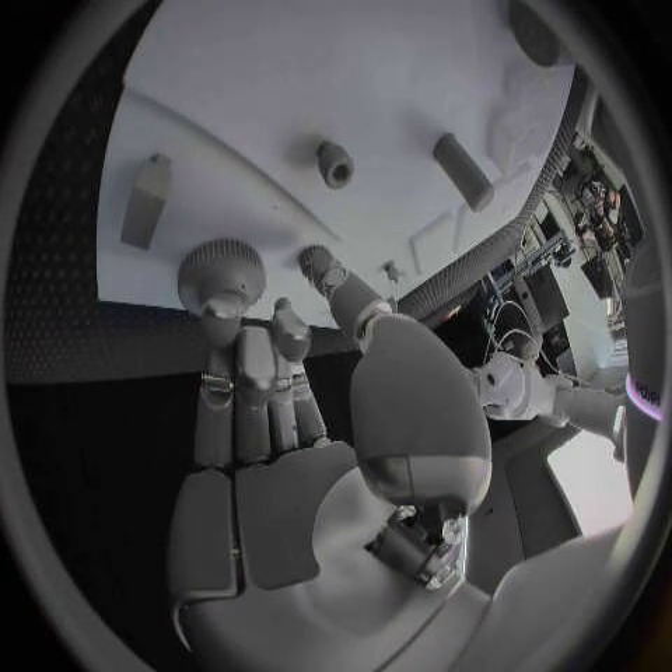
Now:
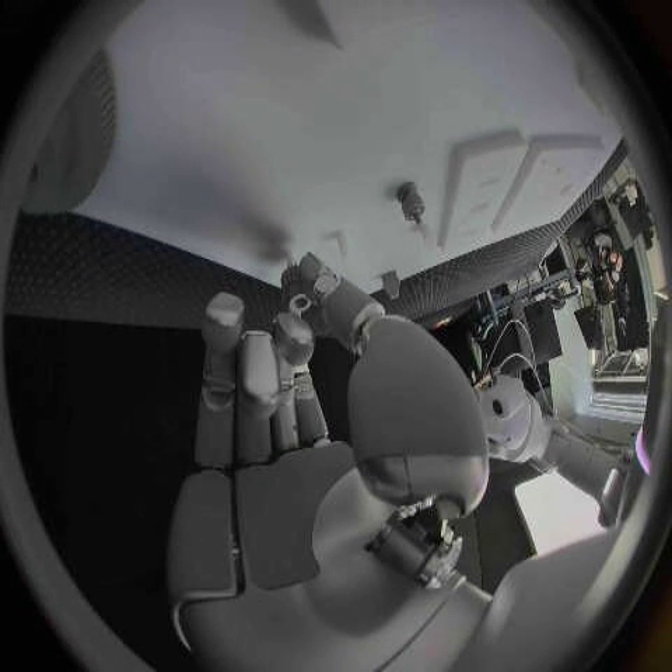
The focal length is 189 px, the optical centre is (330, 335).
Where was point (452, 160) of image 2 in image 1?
[411, 242]
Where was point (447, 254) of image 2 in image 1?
[427, 275]
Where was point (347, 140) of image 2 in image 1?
[357, 261]
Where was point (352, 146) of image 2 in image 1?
[359, 262]
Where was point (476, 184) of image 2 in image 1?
[429, 245]
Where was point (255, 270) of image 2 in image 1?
[308, 322]
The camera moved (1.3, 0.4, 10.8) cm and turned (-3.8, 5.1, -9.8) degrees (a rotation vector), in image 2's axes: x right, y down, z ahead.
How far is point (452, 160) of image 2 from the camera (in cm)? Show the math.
Match in image 1: (411, 242)
Lens distortion: too large to triangulate
Estimated depth ≈ 7.8 cm
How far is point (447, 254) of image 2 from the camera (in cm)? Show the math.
Match in image 1: (427, 275)
Lens distortion: too large to triangulate
Estimated depth ≈ 19.7 cm
